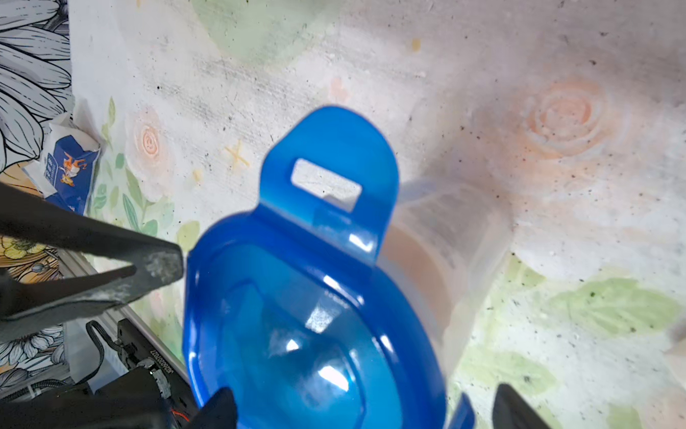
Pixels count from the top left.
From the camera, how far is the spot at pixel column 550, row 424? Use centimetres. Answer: Around 19.8 centimetres.
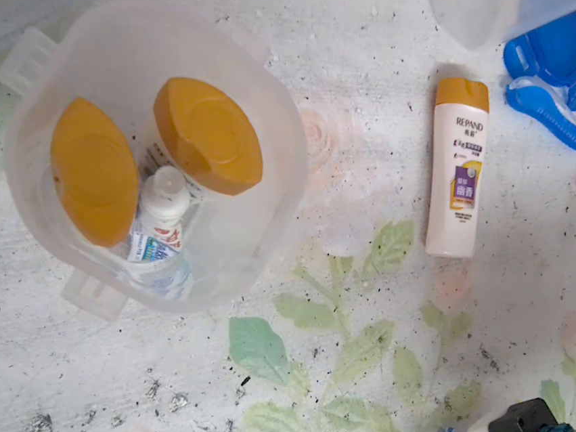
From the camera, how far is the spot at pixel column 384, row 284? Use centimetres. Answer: Around 31.9 centimetres.
